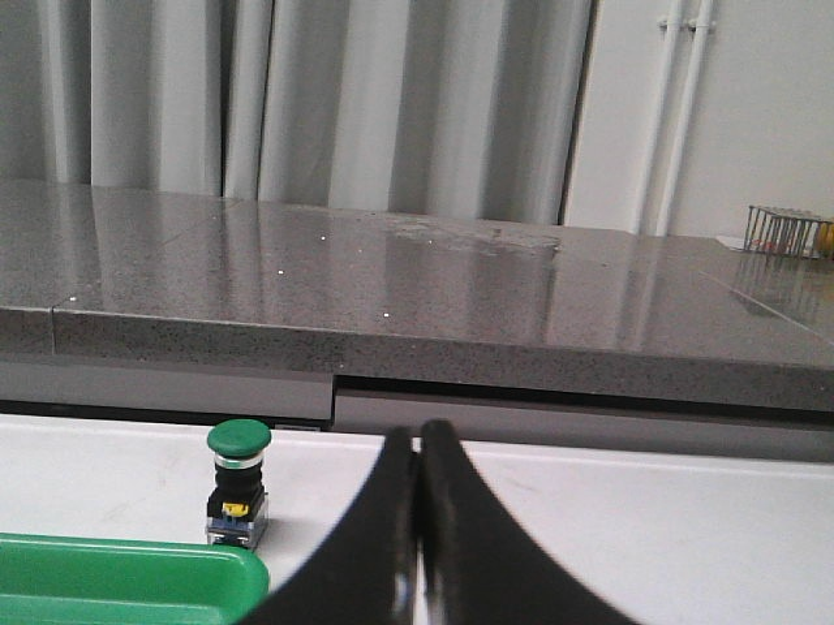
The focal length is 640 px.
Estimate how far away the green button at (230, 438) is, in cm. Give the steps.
Real size ≈ 3.7 cm
Edge pixels: (207, 438), (270, 438)
Size in the image = 270 − 207 = 63 px
Depth = focal length × real size / size in the image = 640 × 3.7 / 63 = 37.6 cm
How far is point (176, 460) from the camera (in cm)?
50.5
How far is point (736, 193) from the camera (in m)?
1.13
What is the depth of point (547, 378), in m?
0.54
